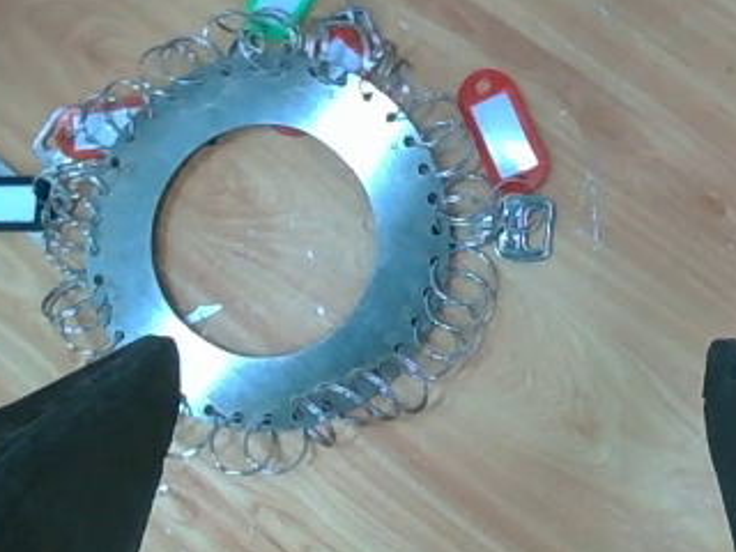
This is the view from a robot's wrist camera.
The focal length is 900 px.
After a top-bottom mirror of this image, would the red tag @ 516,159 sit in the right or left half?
right
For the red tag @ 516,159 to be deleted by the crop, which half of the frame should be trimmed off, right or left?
right
